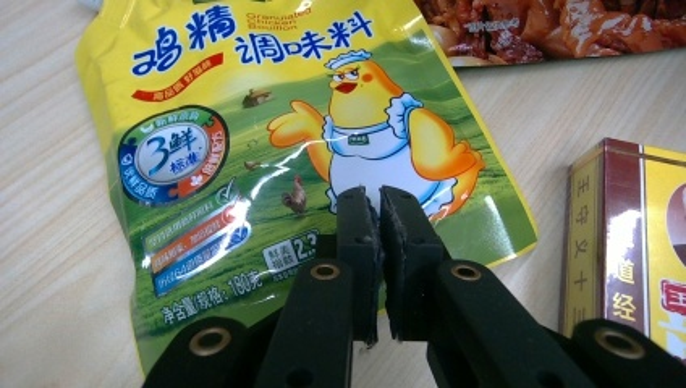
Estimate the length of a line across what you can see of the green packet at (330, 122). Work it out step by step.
True size ~ 13.9 cm
Edges: (111, 191), (458, 83)
Size in the image = sqrt((458 - 111)**2 + (191 - 83)**2) = 363 px
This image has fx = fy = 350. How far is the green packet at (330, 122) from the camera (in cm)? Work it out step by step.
Depth = focal length * true size / size in the image = 350 * 13.9 / 363 = 13.4 cm
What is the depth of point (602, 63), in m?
0.160
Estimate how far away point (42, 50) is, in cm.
17.3
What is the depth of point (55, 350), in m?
0.122
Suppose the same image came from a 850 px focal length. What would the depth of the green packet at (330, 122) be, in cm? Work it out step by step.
Depth = focal length * true size / size in the image = 850 * 13.9 / 363 = 32.5 cm
